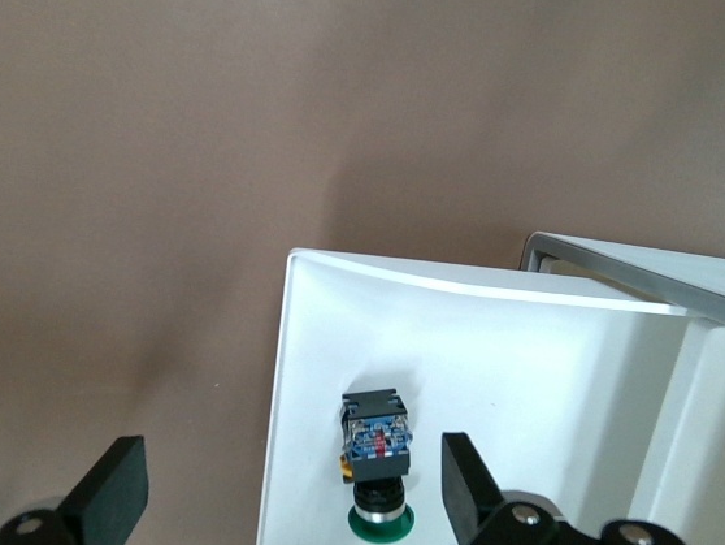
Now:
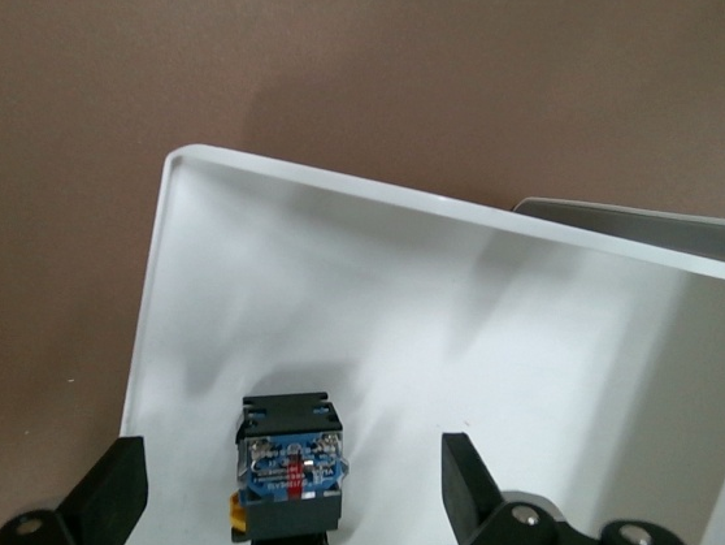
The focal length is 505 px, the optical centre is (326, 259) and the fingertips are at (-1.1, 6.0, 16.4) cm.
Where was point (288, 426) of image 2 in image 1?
[373, 412]
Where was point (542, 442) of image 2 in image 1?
[549, 417]
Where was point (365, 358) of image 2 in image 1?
[420, 365]
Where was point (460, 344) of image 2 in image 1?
[484, 354]
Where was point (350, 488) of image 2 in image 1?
[415, 448]
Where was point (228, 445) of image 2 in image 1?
[335, 428]
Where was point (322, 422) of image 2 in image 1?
[394, 408]
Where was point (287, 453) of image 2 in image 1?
[374, 428]
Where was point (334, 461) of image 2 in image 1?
[403, 432]
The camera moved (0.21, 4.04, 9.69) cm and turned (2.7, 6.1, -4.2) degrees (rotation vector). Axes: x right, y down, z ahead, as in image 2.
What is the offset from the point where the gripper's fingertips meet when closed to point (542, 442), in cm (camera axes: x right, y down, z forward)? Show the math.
In image 1: (549, 417)
Lens distortion: small
Corrected for the turn = (549, 417) rotated by (-2.7, -6.1, 4.2) degrees = (478, 451)
Disparity in x = 478 - 542 = -64 px
Pixels from centre = 478 - 326 = 152 px
Depth = (focal length * move right - pixels from centre * move ahead) / disparity = (505 * 0.21 - 152 * 9.69) / (-64) = (106.05 - 1472.88) / (-64) = -1366.83 / (-64) = 21.4 cm
Right of the camera ≈ 9.3 cm
Down from the camera ≈ 7.9 cm
Offset = (right, down, depth) - fingertips = (9.3, 7.9, 21.4) - (-1.1, 6.0, 16.4) = (10.4, 1.9, 5.0) cm
Is that point where the fingertips would close? no
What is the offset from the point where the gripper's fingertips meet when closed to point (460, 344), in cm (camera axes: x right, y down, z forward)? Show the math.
In image 1: (484, 354)
Lens distortion: small
Corrected for the turn = (484, 354) rotated by (-2.7, -6.1, 4.2) degrees = (420, 385)
Disparity in y = 385 - 344 = 41 px
Pixels from centre = 385 - 259 = 126 px
Depth = (focal length * move down - pixels from centre * move ahead) / disparity = (505 * 4.04 - 126 * 9.69) / 41 = (2040.2 - 1220.94) / 41 = 819.26 / 41 = 20.0 cm
Right of the camera = (x - centre x) * depth / focal length = (460 - 326) * 20.0 / 505 = 5.3 cm
Down from the camera = (y - centre y) * depth / focal length = (344 - 259) * 20.0 / 505 = 3.4 cm
Offset = (right, down, depth) - fingertips = (5.3, 3.4, 20.0) - (-1.1, 6.0, 16.4) = (6.4, -2.6, 3.6) cm
Is that point where the fingertips would close? no
